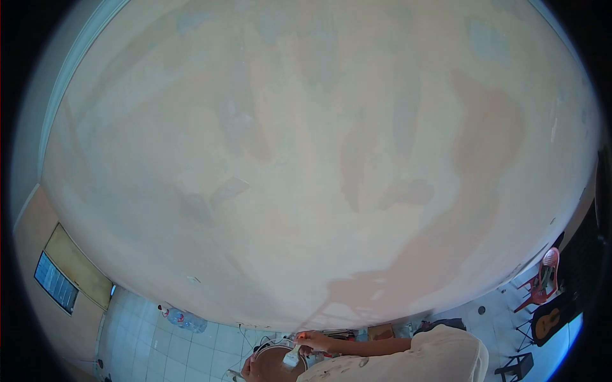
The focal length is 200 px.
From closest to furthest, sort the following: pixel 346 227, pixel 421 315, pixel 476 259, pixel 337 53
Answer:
1. pixel 337 53
2. pixel 346 227
3. pixel 476 259
4. pixel 421 315

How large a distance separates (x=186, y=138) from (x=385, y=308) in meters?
1.525

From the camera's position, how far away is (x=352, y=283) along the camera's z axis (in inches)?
35.57

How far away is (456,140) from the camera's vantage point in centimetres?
40.5

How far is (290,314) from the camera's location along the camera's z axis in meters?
1.289

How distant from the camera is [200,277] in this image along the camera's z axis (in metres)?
0.949

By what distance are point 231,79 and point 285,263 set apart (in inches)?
27.06

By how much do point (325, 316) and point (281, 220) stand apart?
1099 mm

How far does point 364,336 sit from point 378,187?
1.978 metres

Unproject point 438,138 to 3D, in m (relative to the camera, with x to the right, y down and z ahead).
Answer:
(0.323, -0.140, 0.407)

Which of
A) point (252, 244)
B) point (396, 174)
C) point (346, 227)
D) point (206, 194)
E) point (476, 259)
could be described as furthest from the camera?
point (476, 259)

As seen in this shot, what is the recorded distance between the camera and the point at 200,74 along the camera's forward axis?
0.325 meters

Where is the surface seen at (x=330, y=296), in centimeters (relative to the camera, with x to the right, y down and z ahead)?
(11.2, 58.4, 100.9)

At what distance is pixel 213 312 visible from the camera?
1463mm

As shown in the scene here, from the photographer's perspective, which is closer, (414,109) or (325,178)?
(414,109)

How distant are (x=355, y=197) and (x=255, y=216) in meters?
0.316

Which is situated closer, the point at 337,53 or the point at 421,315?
the point at 337,53

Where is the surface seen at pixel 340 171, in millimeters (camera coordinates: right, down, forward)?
(74, -57, 490)

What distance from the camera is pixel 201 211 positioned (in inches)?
23.50

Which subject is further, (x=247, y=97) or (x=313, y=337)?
(x=313, y=337)

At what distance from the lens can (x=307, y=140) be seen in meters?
0.438

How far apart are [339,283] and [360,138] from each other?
0.742 metres

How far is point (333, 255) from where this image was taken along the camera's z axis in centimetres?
73.7
